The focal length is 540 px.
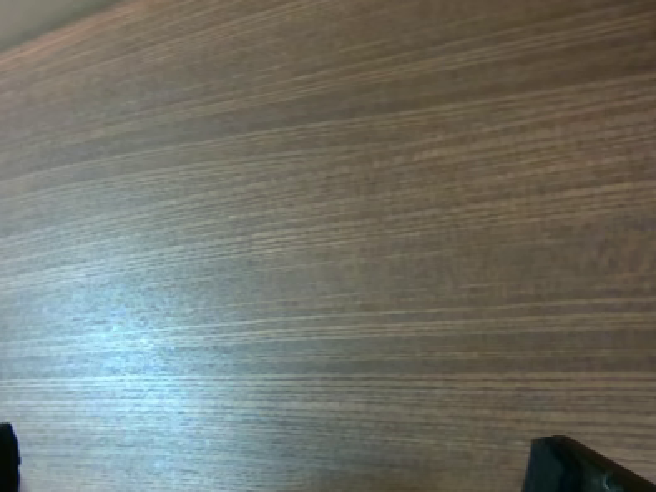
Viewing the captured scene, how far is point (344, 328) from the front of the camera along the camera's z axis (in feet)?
0.825

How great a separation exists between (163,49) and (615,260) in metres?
0.262

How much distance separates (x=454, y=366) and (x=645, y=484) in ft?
0.519

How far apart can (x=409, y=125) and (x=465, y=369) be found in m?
0.114

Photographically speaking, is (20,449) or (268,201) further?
(20,449)

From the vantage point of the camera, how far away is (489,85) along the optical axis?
25.1 cm

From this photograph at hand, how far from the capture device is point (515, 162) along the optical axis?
0.241 metres

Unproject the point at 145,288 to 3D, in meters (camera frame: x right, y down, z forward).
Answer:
(-0.102, 0.024, 0.292)

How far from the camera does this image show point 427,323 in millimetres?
240

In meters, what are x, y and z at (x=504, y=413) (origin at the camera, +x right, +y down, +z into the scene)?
(0.071, 0.068, 0.224)

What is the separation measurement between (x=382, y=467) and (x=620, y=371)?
0.103 meters

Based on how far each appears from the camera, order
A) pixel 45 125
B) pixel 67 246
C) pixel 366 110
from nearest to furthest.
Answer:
pixel 366 110 < pixel 67 246 < pixel 45 125

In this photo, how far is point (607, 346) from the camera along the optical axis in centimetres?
21.7

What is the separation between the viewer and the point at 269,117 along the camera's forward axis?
0.285 meters

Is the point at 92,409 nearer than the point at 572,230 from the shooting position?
No

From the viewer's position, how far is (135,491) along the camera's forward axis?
27.1cm

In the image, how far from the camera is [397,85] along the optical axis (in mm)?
265

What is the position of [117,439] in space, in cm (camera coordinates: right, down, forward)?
(-11.5, 10.6, 28.1)

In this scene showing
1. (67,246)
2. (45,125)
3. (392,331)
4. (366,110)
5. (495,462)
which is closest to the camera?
(495,462)

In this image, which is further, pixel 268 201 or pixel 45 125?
pixel 45 125

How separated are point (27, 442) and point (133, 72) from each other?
23.1 centimetres

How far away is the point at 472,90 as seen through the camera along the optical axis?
25.3cm

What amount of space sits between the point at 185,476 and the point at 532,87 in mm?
246
